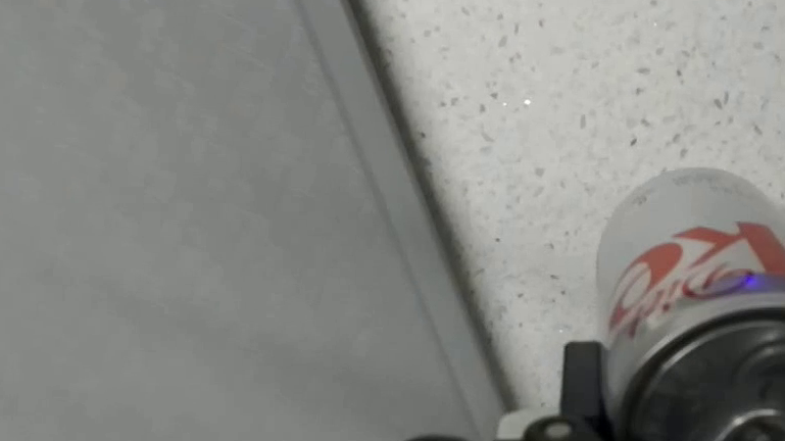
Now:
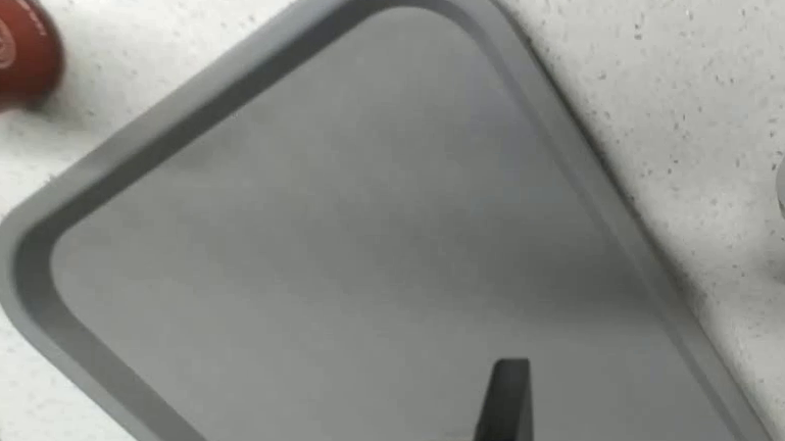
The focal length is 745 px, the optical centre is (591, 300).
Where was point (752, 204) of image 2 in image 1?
[594, 190]
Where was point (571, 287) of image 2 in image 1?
[309, 246]
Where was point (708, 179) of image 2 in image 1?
[537, 134]
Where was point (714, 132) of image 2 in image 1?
[556, 63]
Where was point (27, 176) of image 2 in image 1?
out of view
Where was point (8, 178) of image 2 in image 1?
out of view
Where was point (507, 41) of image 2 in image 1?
out of view
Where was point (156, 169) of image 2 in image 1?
out of view
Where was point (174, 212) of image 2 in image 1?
out of view
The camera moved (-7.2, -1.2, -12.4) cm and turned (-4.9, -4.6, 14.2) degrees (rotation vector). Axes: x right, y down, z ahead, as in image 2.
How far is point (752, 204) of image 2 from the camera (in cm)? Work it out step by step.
Same point in image 1: (594, 190)
Lens distortion: small
Without the rotation = (594, 190) rotated by (4.9, 4.6, -14.2) degrees = (618, 119)
Shift in x = 618 - 752 = -134 px
Pixels from centre = 618 - 591 = 27 px
Depth = (focal length · move right - pixels from centre · move ahead) / shift = (745 · (-7.2) - 27 · (-12.4)) / (-134) = (-5364 - (-334.8)) / (-134) = -5029.2 / (-134) = 37.5 cm
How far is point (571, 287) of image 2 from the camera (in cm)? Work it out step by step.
Same point in image 1: (309, 246)
Lens distortion: small
Without the rotation = (309, 246) rotated by (4.9, 4.6, -14.2) degrees = (361, 247)
Shift in x = 361 - 571 = -210 px
Pixels from centre = 361 - 591 = -230 px
Depth = (focal length · move right - pixels from centre · move ahead) / shift = (745 · (-7.2) - (-230) · (-12.4)) / (-210) = (-5364 - 2852) / (-210) = -8216 / (-210) = 39.1 cm
